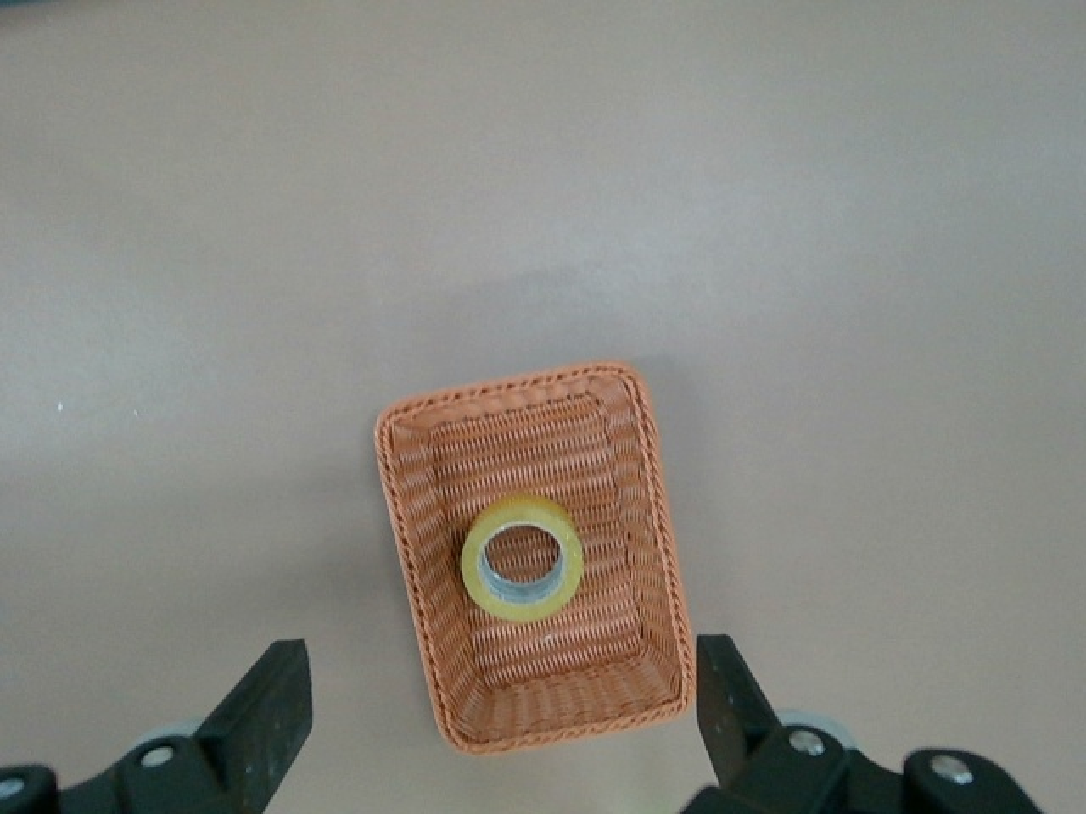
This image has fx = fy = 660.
If you rescaled a life-size picture of the thick translucent yellowish tape roll to the real size of the reddish-brown wicker basket @ (567, 433), would it get bigger? yes
Scanned at equal distance, which of the reddish-brown wicker basket @ (567, 433) or the thick translucent yellowish tape roll would fill fewer pixels of a time-of-flight sensor's image? the thick translucent yellowish tape roll
